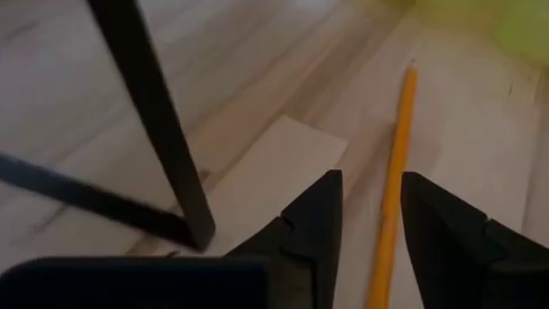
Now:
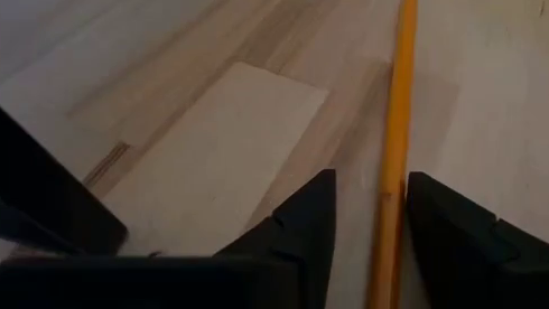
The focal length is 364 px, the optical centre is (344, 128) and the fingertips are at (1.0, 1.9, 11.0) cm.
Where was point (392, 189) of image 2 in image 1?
[390, 215]
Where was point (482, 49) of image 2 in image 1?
[462, 118]
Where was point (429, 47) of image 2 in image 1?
[423, 113]
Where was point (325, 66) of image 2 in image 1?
[346, 123]
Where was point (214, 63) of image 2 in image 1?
[267, 114]
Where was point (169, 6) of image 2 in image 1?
[233, 66]
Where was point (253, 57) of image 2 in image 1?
[294, 112]
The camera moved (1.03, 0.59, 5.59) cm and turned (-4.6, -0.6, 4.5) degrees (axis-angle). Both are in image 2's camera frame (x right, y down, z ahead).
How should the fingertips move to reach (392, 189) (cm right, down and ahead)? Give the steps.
In image 1: (390, 215)
Lens distortion: small
Corrected for the turn = (390, 215) rotated by (4.6, 0.6, -4.5) degrees = (399, 181)
Parallax in y = 181 - 189 = -8 px, too small to triangulate
Estimated depth ≈ 11.1 cm
Right of the camera = (x - centre x) × depth / focal length = (392 - 344) × 11.1 / 364 = 1.5 cm
Down from the camera = (y - centre y) × depth / focal length = (189 - 128) × 11.1 / 364 = 1.9 cm
Offset = (right, down, depth) - fingertips = (1.5, 1.9, 11.1) - (1.0, 1.9, 11.0) = (0.5, 0.0, 0.1) cm
Between the fingers? yes
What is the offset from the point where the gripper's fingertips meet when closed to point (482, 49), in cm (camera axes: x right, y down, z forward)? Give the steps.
In image 1: (462, 118)
Lens distortion: small
Corrected for the turn = (462, 118) rotated by (4.6, 0.6, -4.5) degrees = (465, 79)
Parallax in y = 79 - 49 = 30 px
Pixels from centre = 79 - 128 = -49 px
Depth = (focal length × move down - pixels from centre × move ahead) / parallax = (364 × 0.59 - (-49) × 5.59) / 30 = (214.76 - (-273.91)) / 30 = 488.67 / 30 = 16.3 cm
Right of the camera = (x - centre x) × depth / focal length = (482 - 344) × 16.3 / 364 = 6.2 cm
Down from the camera = (y - centre y) × depth / focal length = (49 - 128) × 16.3 / 364 = -3.5 cm
Offset = (right, down, depth) - fingertips = (6.2, -3.5, 16.3) - (1.0, 1.9, 11.0) = (5.2, -5.4, 5.3) cm
Between the fingers? no
